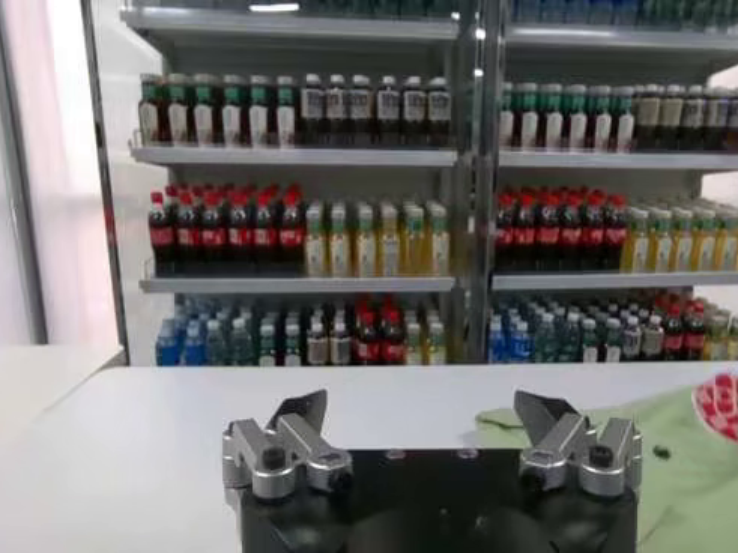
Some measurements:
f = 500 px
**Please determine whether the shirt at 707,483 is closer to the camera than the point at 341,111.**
Yep

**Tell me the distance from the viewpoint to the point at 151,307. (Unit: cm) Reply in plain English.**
The distance between the lens and the point at 151,307 is 163.6 cm.

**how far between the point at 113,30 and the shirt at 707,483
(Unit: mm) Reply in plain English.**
The point at 113,30 and the shirt at 707,483 sit about 1509 mm from each other.

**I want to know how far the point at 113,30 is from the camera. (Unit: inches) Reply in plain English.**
The distance from the camera to the point at 113,30 is 50.5 in.

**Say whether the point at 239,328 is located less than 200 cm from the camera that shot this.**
Yep

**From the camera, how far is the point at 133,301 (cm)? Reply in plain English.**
The distance between the lens and the point at 133,301 is 154.8 cm.

